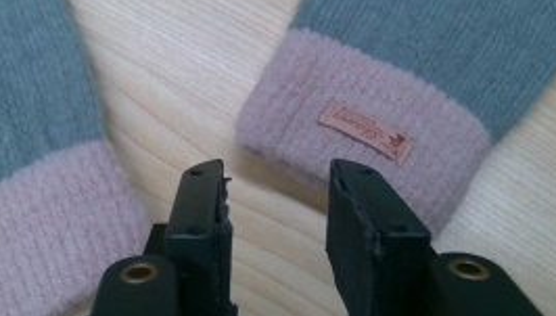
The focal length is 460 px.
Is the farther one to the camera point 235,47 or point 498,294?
point 235,47

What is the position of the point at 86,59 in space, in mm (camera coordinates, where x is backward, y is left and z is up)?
(-178, 77, 40)

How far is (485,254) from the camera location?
0.166 metres

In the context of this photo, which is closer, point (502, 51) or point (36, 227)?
point (36, 227)

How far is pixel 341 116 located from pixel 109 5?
0.359ft

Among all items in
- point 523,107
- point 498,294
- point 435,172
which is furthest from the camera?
point 523,107

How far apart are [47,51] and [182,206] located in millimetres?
132

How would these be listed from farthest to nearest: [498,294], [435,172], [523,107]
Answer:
1. [523,107]
2. [435,172]
3. [498,294]

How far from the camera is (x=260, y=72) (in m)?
0.183

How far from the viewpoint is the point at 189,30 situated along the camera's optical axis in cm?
18.7

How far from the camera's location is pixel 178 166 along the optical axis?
0.169 m

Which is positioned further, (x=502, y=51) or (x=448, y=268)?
(x=502, y=51)

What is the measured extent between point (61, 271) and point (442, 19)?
16.8 cm

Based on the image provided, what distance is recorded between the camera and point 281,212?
166 mm

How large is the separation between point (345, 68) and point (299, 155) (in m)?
0.039

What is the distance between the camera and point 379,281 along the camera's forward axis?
0.242 ft

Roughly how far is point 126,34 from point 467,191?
0.147 metres

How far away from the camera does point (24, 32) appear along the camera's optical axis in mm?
181

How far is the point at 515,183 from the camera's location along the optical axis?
6.85 inches

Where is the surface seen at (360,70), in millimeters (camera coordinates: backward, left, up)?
(-169, -30, 32)

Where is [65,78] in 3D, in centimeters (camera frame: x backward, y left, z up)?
(-17.2, 8.3, 3.1)

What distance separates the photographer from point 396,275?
0.242 ft

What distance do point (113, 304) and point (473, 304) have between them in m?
0.048
